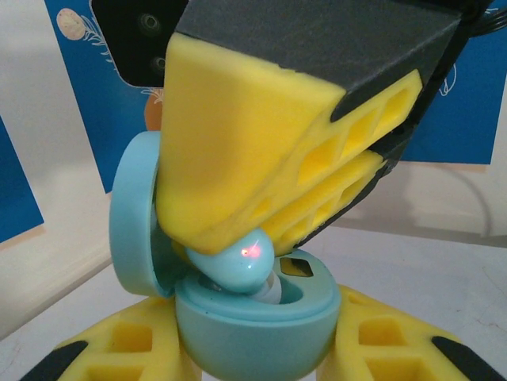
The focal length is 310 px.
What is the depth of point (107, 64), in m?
0.609
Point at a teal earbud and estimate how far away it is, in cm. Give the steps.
Location: (238, 266)
Edges: (205, 275), (274, 256)
Apparent span = sqrt((274 - 205)^2 + (275 - 256)^2) = 72 px
Real span: about 1.4 cm
Distance from the camera = focal length * real span / apparent span = 310 * 1.4 / 72 = 6.0 cm
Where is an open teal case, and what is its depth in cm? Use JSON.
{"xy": [253, 329], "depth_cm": 5.8}
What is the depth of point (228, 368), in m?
0.062
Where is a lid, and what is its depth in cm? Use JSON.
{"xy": [135, 214], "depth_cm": 5.6}
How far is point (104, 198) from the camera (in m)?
0.627
